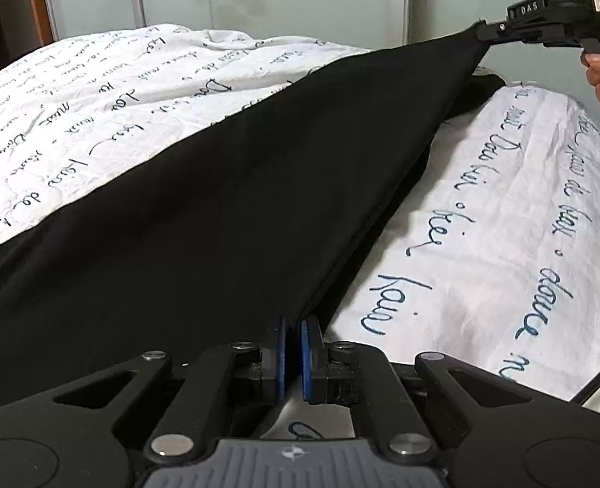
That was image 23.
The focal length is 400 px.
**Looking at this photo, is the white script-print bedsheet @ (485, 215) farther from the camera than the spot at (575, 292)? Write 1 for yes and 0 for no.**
1

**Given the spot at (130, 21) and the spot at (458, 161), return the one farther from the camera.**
The spot at (130, 21).

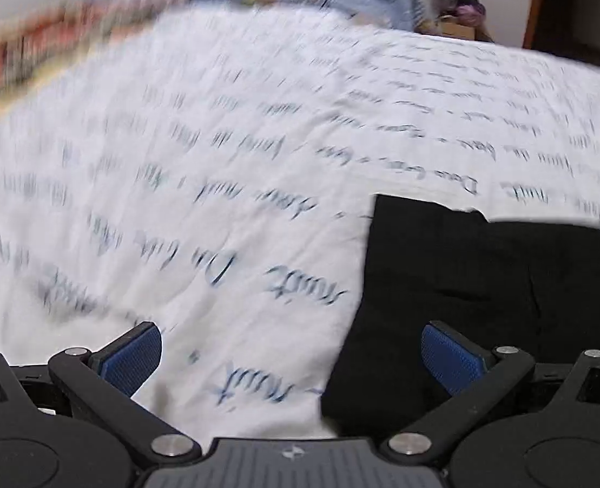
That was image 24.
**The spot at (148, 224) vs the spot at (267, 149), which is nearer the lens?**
The spot at (148, 224).

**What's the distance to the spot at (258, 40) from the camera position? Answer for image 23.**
482 mm.

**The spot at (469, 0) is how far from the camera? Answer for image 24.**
2017 mm.

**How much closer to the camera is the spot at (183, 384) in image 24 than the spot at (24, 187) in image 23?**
96 mm.

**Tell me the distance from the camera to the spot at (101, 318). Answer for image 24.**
200 mm.

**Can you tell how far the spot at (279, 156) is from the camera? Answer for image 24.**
320 mm.

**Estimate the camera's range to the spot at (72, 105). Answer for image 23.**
380 mm.

